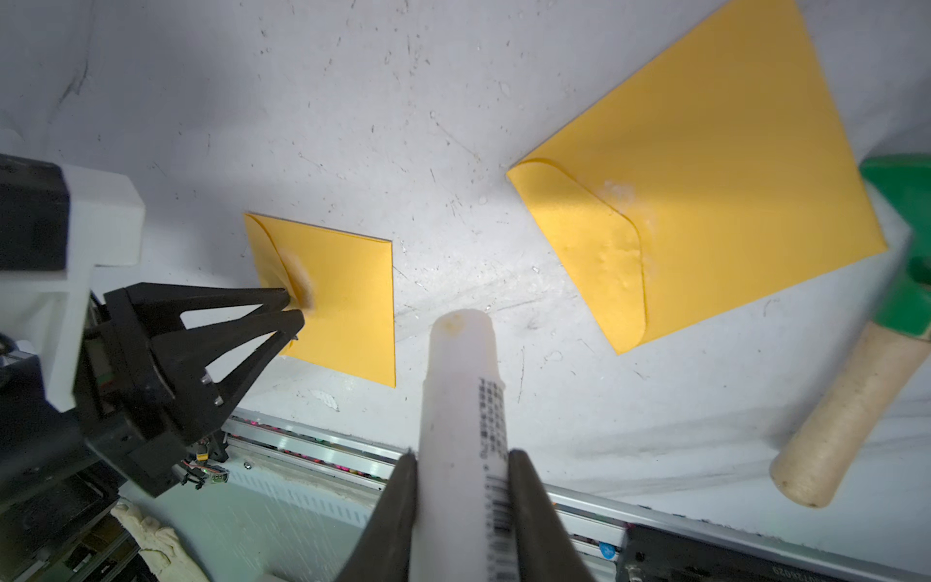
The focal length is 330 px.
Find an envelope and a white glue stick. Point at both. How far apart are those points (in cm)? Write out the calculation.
Envelope: pixel (693, 197), depth ≈ 14.1 cm
White glue stick: pixel (463, 546), depth ≈ 6.4 cm
Gap in the image plane ≈ 13.0 cm
Depth gap = 14.1 - 6.4 = 7.7 cm
Distance = √(gap in the image plane² + depth gap²) = √(13.0² + 7.7²) = 15.1 cm
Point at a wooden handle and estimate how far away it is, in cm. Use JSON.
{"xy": [810, 467], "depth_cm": 15.1}
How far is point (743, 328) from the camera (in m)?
0.158
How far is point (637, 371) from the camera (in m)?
0.184
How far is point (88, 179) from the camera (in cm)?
12.8
